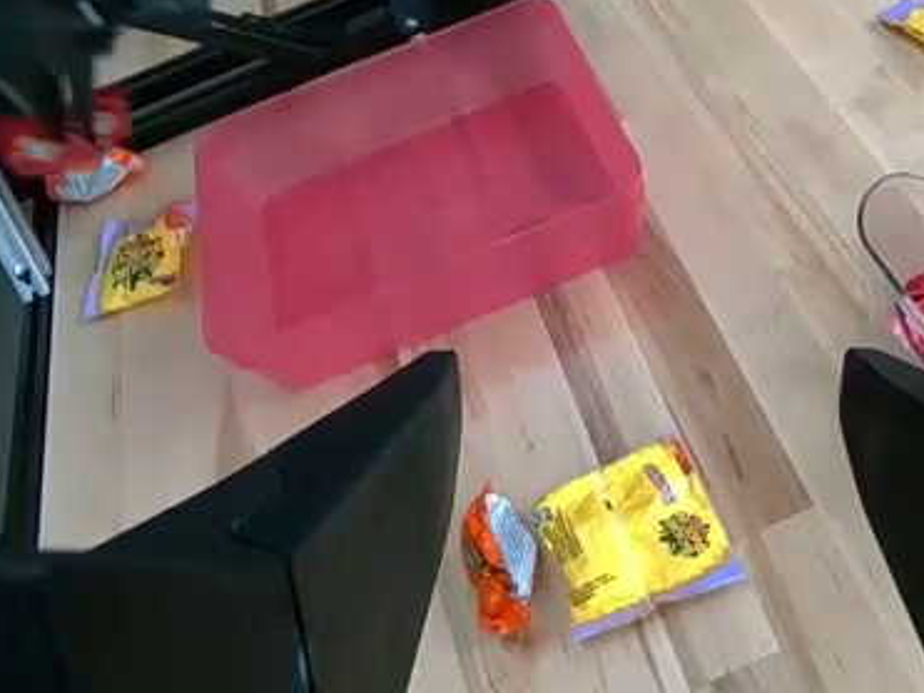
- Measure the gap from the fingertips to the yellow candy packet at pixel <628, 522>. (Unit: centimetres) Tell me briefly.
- roughly 30.0 centimetres
